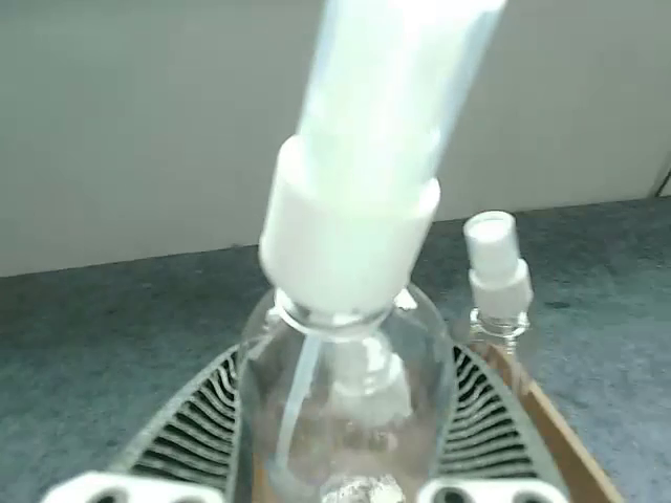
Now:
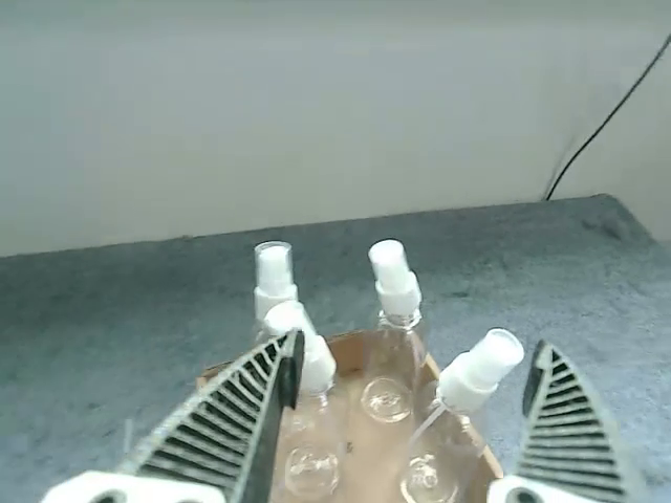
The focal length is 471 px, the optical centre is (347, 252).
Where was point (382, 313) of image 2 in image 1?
[475, 317]
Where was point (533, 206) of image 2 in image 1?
[637, 204]
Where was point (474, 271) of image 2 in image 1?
[574, 278]
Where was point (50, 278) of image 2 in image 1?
[99, 290]
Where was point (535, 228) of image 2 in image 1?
[644, 229]
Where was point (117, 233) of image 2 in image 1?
[169, 242]
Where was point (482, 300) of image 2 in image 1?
[588, 311]
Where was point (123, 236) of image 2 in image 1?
[174, 245]
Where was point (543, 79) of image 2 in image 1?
[648, 48]
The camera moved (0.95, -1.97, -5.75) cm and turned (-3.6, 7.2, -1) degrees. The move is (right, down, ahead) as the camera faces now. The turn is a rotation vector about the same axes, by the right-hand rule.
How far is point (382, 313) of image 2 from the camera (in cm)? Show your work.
Same point in image 1: (475, 317)
Lens distortion: small
Without the rotation = (475, 317) rotated by (3.6, -7.2, 1) degrees = (412, 287)
Parallax in x = 412 - 382 = 30 px
Pixels from centre = 412 - 347 = 65 px
Depth = (focal length · move right - pixels from centre · move ahead) / parallax = (471 · 0.95 - 65 · (-5.75)) / 30 = (447.45 - (-373.75)) / 30 = 821.2 / 30 = 27.4 cm
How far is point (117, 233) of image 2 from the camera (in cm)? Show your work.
Same point in image 1: (169, 242)
Lens distortion: small
Without the rotation = (169, 242) rotated by (3.6, -7.2, 1) degrees = (97, 207)
Parallax in y = 207 - 233 = -26 px
Pixels from centre = 207 - 252 = -45 px
Depth = (focal length · move down - pixels from centre · move ahead) / parallax = (471 · (-1.97) - (-45) · (-5.75)) / (-26) = (-927.87 - 258.75) / (-26) = -1186.62 / (-26) = 45.6 cm
